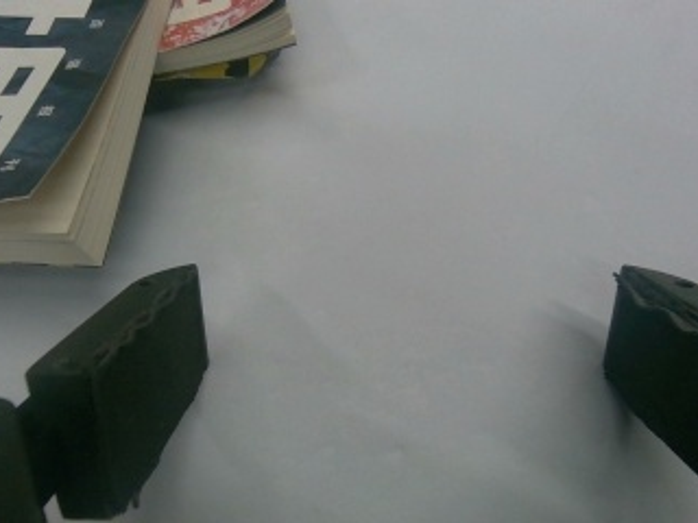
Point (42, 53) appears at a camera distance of 10.0 centimetres.
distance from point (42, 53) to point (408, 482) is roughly 11.5 centimetres
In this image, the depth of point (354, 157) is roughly 12.6 centimetres.
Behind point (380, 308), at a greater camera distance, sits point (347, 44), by 4.2 centimetres.
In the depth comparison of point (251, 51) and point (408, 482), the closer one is point (408, 482).
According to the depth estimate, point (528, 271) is 10.9 centimetres from the camera.
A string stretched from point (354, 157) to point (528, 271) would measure 5.3 centimetres.
